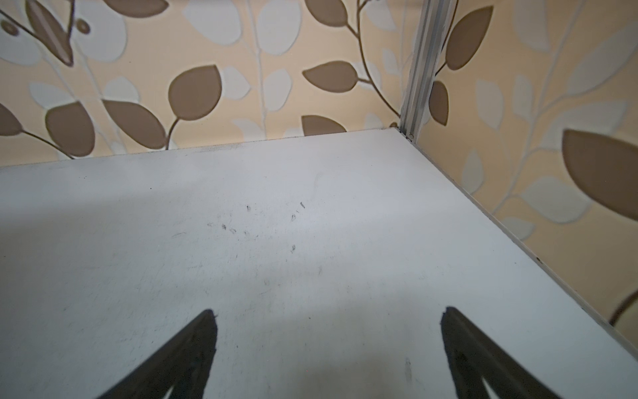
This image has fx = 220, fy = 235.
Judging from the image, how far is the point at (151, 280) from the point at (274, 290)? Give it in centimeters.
12.5 centimeters
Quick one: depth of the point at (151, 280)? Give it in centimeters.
22.1 centimeters
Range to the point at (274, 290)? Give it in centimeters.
21.3 centimeters
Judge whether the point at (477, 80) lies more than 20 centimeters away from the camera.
yes
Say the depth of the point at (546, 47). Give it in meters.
0.238 meters
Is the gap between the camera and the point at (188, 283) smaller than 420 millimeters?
yes
